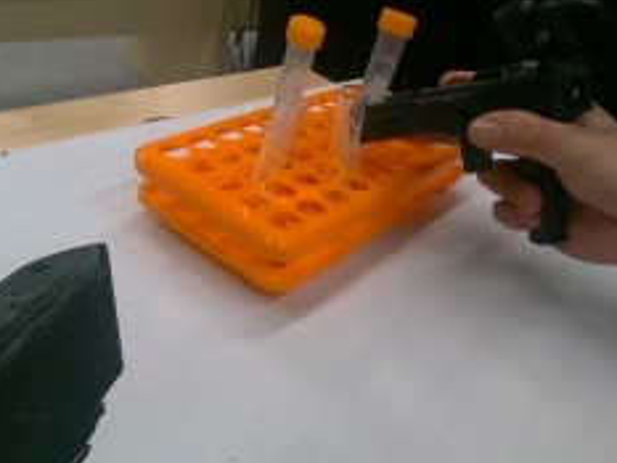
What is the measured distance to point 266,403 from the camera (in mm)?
270

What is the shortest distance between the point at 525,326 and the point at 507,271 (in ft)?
0.186

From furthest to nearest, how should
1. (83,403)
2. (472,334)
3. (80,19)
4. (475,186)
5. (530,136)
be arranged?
(80,19), (475,186), (472,334), (530,136), (83,403)

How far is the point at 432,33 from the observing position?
4.172 feet

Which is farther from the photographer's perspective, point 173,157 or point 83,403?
point 173,157

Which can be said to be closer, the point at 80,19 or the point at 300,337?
the point at 300,337

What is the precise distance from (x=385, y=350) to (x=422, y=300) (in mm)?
55

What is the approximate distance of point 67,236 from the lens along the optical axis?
347mm

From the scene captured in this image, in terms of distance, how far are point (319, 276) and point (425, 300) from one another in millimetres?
67

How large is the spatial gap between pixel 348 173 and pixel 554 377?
168 mm

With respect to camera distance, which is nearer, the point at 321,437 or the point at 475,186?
the point at 321,437

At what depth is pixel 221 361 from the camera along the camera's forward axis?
28.7 cm

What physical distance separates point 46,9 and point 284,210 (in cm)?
147.8

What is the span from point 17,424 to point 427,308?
30.1 cm

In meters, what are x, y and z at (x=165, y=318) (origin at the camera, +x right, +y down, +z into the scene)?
(-0.075, 0.046, 0.305)

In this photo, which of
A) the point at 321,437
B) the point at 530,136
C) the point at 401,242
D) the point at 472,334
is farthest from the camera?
the point at 401,242

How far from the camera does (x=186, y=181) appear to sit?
32.9 cm

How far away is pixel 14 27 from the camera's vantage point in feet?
4.906

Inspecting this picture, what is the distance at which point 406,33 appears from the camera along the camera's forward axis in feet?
1.115

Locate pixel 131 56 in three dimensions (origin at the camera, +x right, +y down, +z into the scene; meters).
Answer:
(-0.665, -0.658, 2.230)

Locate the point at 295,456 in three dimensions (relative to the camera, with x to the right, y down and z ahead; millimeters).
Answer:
(-6, 99, 249)

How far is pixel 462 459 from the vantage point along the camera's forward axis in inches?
10.25

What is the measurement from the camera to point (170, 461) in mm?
238
